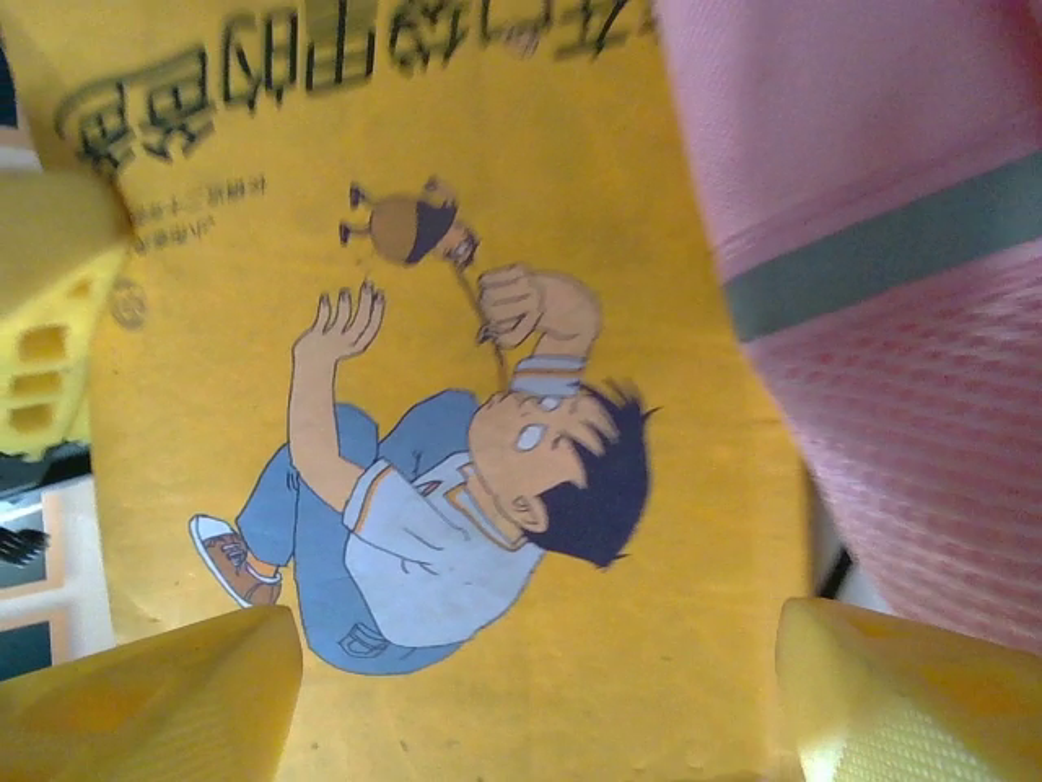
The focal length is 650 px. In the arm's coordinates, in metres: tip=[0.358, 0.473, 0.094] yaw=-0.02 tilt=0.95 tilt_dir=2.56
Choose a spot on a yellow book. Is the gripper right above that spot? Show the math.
Yellow book: pixel (700, 619)
Spot straight below the gripper: (710, 575)
Gap right in the picture ≈ -0.003 m
Gap up in the picture ≈ -0.009 m
Picture right, in the arm's axes = (cos(yaw), sin(yaw)) = (cos(-0.02), sin(-0.02)) = (1.000, -0.020)
Picture up, in the arm's axes = (-sin(yaw), cos(yaw)) = (0.020, 1.000)
Move = gap right × picture right + gap up × picture up = -0.003 × (1.000, -0.020) + (-0.009) × (0.020, 1.000) = (-0.003, -0.009) m
Target = tip + move = (0.358, 0.473) + (-0.003, -0.009) = (0.355, 0.464) m
Length of the move = √((-0.003)² + (-0.009)²) = 0.009 m
Lined up (within 0.02 m)? 0.009 < 0.02, so yes
